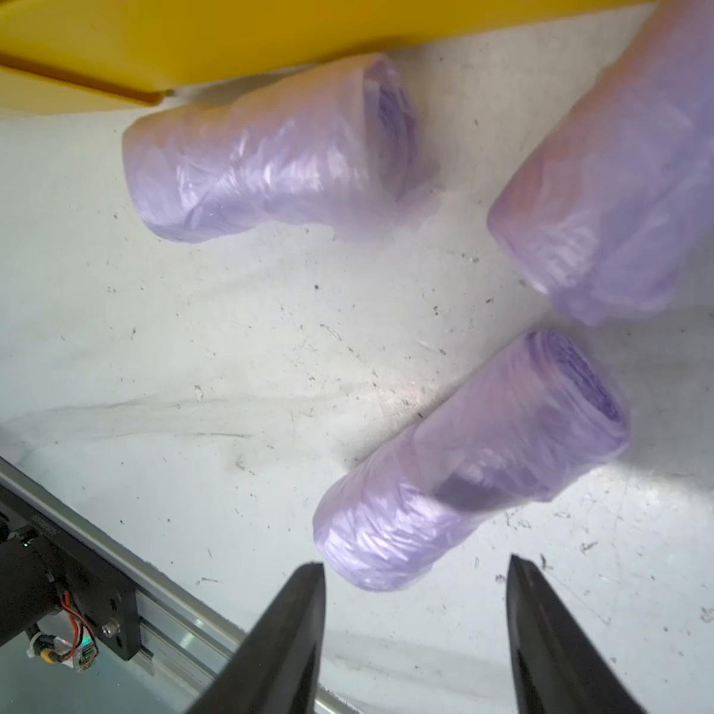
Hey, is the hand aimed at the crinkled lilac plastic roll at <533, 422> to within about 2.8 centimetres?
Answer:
Nope
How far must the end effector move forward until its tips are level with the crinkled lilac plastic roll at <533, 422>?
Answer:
Approx. 1.6 centimetres
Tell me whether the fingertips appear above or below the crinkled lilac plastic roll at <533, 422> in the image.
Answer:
Below
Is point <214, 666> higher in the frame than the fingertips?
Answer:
Nope
